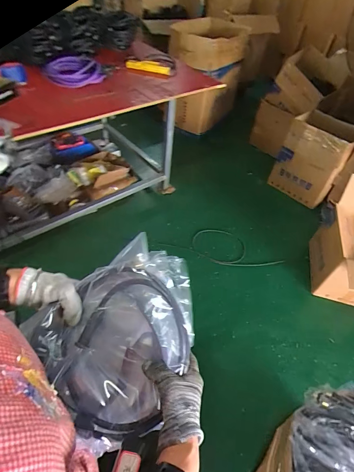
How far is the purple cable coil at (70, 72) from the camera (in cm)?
138.1
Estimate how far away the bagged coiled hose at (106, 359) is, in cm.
42.5
